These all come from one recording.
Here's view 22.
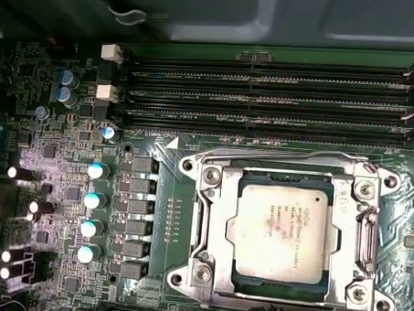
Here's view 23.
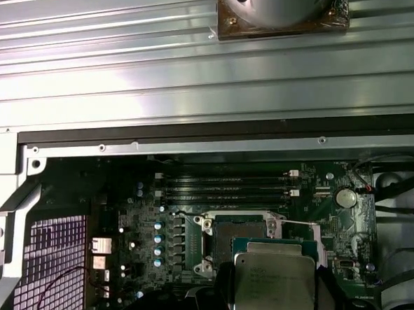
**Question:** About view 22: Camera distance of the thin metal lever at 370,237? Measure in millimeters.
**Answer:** 161 mm

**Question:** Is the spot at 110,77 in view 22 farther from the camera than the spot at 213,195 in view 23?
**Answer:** no

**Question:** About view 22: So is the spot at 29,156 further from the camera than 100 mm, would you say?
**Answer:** yes

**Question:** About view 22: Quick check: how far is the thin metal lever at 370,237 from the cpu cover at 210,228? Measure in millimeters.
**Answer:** 71 mm

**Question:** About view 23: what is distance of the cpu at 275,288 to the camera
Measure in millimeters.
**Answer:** 138 mm

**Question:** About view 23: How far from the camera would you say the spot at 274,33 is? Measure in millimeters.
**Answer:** 344 mm

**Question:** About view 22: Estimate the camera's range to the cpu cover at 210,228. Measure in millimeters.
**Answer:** 169 mm

